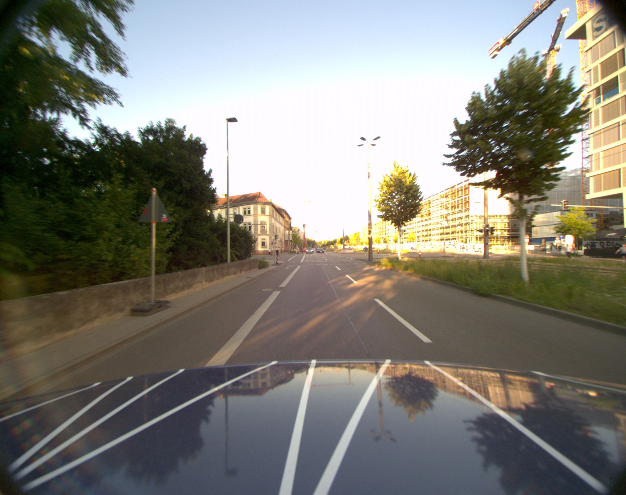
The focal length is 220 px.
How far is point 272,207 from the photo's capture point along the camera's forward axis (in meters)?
53.3

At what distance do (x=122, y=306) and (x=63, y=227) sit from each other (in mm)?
2636

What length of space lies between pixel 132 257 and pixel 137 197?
2.23 metres

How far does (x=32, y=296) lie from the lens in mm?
5335

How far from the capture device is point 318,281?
36.0 ft

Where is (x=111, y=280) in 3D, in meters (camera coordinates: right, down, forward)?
(-5.26, 0.79, 5.71)

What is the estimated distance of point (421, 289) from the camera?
26.9ft

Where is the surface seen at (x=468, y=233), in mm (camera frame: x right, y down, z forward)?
(44414, -4798, 63212)

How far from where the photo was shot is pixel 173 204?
29.2ft

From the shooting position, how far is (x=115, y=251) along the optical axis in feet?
18.6

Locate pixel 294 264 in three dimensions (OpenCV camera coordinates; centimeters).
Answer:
(-210, 154, 2301)

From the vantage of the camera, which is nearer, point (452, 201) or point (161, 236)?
point (161, 236)

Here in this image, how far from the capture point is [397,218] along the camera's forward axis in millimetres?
16194

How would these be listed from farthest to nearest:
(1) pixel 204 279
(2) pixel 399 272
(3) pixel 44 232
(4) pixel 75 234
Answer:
(2) pixel 399 272
(1) pixel 204 279
(4) pixel 75 234
(3) pixel 44 232

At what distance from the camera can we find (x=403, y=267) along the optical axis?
1474cm

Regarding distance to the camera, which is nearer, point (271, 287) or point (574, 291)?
point (574, 291)

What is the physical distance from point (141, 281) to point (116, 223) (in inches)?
79.0

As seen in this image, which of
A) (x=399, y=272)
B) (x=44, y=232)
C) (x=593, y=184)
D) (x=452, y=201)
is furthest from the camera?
(x=452, y=201)

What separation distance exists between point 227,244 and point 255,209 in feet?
132

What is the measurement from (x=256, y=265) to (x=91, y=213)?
10.6 meters

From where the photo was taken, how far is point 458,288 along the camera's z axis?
748cm

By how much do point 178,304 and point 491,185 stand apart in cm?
1038
